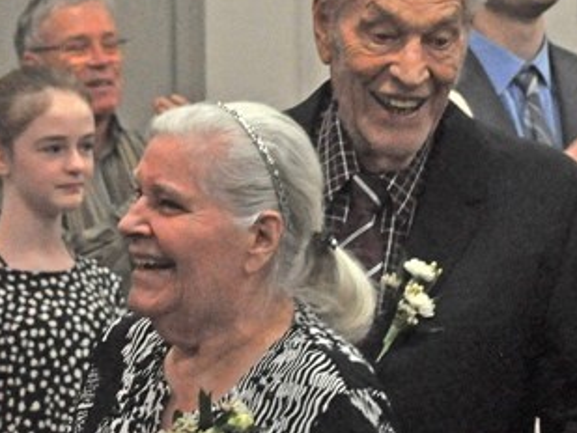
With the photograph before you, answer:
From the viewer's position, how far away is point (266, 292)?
3229mm

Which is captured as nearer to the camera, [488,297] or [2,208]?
[488,297]

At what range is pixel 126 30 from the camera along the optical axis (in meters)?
6.87

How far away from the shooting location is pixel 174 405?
3158mm

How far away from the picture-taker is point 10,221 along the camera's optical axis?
15.8ft

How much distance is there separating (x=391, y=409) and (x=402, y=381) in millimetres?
264

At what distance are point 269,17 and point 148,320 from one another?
139 inches

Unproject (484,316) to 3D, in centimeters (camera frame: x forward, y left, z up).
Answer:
(345, -30, -15)

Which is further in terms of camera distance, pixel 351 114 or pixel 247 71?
pixel 247 71

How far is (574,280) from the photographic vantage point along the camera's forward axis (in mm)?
3480

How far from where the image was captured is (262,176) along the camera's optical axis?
128 inches

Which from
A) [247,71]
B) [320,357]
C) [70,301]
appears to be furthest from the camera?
[247,71]

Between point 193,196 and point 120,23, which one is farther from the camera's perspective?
point 120,23

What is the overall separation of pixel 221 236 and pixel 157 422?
285 millimetres

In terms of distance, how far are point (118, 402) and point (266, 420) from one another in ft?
0.92

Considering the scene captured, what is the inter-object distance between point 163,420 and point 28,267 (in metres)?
1.64

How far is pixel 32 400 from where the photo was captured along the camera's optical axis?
4581mm

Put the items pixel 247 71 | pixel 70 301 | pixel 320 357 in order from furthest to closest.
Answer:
pixel 247 71 > pixel 70 301 > pixel 320 357

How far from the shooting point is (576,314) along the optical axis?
11.4 feet

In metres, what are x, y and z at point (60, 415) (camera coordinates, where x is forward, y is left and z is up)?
(4.58, 0.46, -0.40)

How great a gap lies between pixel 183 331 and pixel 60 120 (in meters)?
1.79

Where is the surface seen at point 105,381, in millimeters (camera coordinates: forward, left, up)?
(3307, 268, -242)

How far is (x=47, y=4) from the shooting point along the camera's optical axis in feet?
19.1
